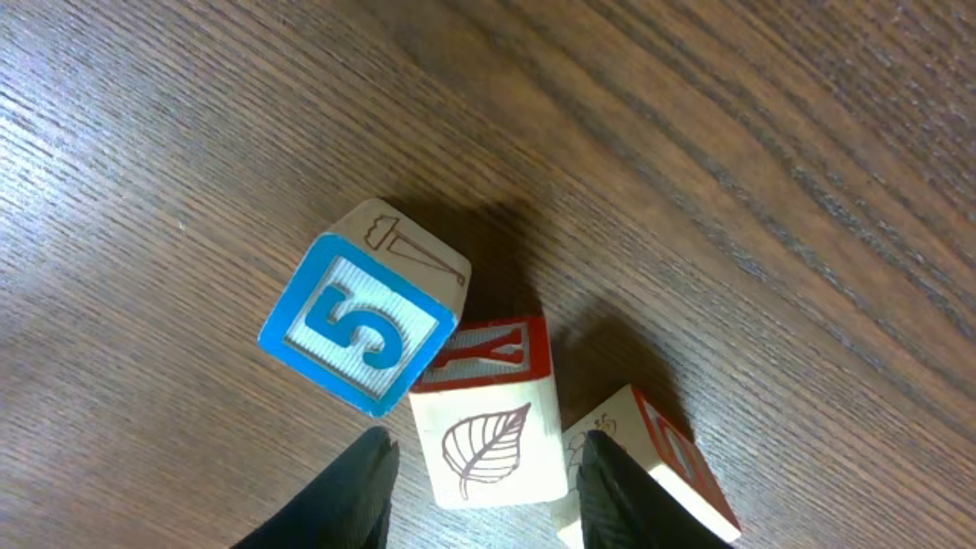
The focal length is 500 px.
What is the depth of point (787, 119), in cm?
10.7
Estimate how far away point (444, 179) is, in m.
0.115
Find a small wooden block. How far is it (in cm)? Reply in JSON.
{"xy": [482, 395], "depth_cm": 9.8}
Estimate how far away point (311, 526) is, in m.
0.059
